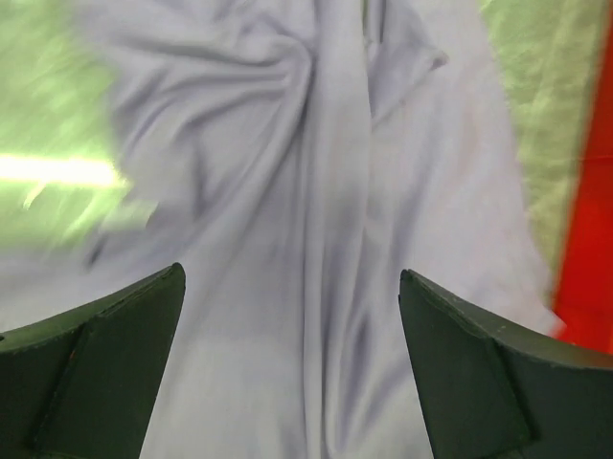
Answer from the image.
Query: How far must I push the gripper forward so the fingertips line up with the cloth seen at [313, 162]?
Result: roughly 14.3 centimeters
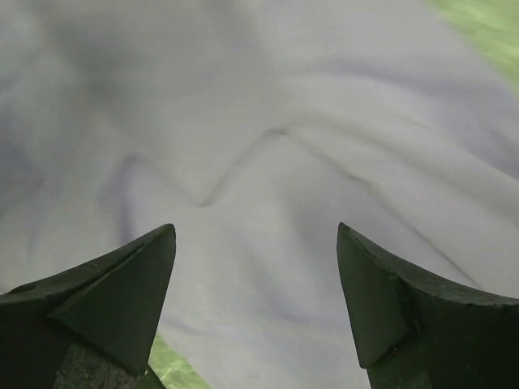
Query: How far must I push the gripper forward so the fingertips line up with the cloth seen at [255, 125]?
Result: roughly 11.6 centimeters
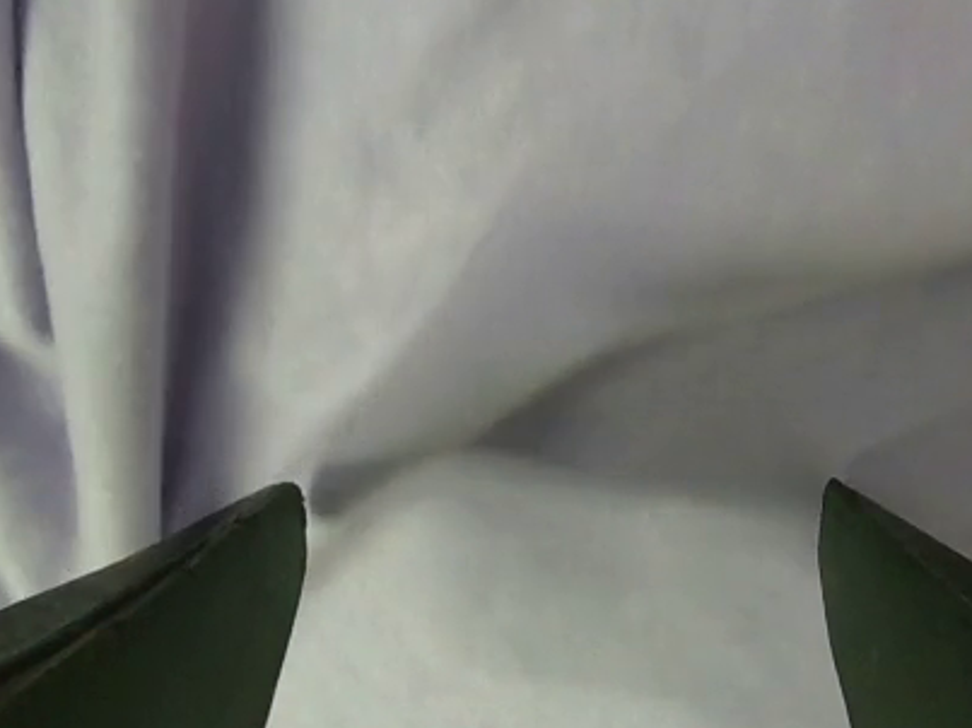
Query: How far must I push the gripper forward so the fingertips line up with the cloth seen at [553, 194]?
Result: roughly 2.8 centimeters
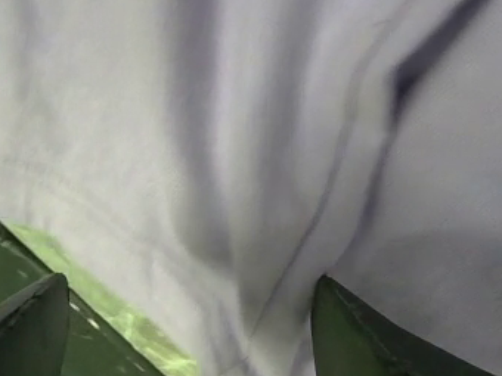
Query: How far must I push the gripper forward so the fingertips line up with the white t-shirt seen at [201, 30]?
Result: roughly 3.6 centimeters
